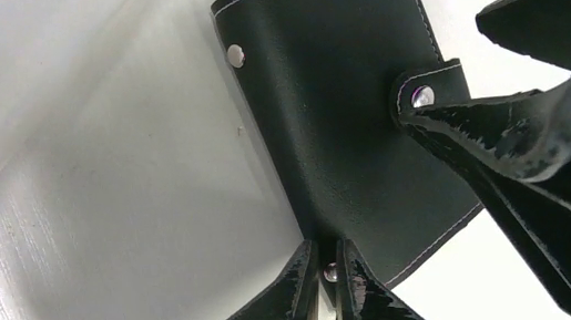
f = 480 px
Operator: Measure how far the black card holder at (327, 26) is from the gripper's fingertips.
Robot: Approx. 7.0 cm.
